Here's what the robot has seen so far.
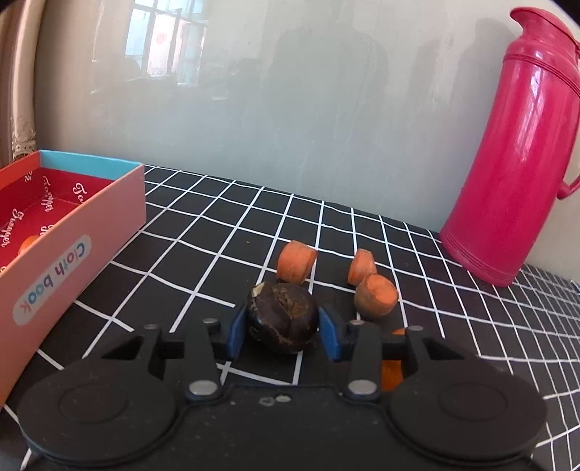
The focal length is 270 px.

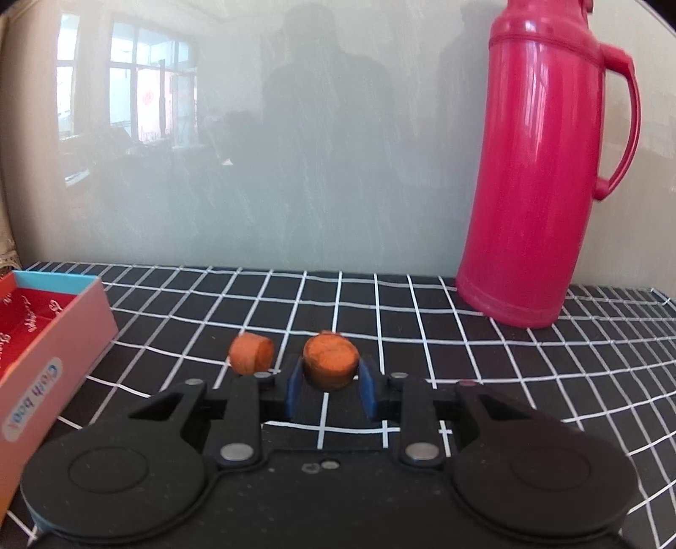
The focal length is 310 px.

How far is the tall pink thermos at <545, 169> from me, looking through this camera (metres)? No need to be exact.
approx. 0.21 m

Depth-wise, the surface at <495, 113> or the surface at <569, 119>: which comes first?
the surface at <569, 119>

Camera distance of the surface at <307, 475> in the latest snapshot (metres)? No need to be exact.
approx. 0.05 m

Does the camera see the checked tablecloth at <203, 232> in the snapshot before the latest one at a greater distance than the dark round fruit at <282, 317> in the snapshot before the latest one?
yes

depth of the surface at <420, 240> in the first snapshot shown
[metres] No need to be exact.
approx. 0.31 m

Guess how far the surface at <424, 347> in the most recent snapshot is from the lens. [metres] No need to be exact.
approx. 0.25 m

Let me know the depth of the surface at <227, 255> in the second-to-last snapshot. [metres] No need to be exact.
approx. 0.22 m

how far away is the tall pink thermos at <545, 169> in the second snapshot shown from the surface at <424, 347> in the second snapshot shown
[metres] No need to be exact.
approx. 0.19 m

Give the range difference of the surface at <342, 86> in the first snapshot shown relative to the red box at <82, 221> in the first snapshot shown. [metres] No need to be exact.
approx. 0.16 m

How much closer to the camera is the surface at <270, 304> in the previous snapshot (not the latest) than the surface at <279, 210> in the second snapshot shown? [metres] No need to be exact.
0.24 m

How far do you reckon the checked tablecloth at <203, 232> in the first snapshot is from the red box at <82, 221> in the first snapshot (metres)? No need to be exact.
approx. 0.11 m

